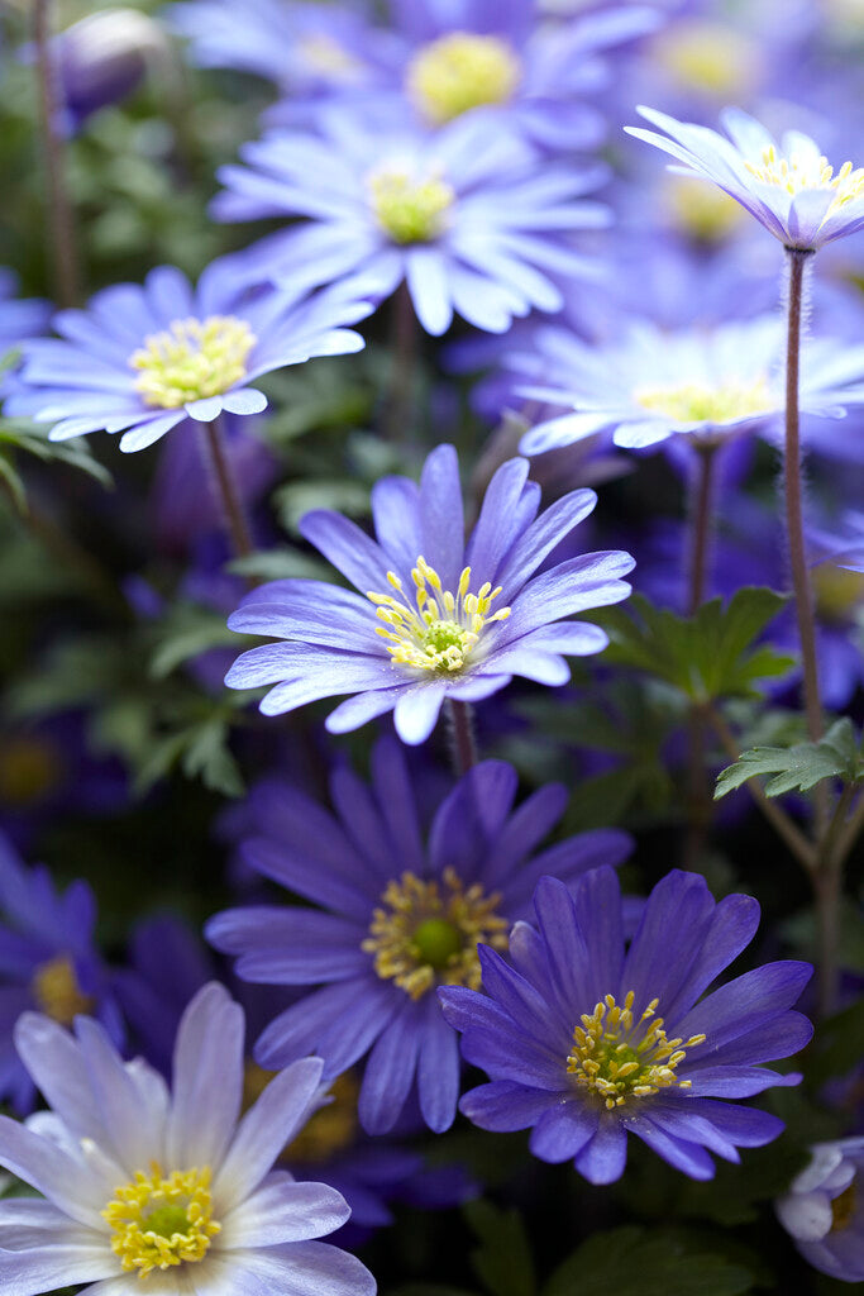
The real width of the flower center disc at pixel (433, 932) is roughly 1.3 cm.
The flower center disc at pixel (433, 932) lies at roughly 17.7 cm from the camera.
The span of the daisy-like bloom at pixel (392, 919) from edge to edge is 3.6 cm.
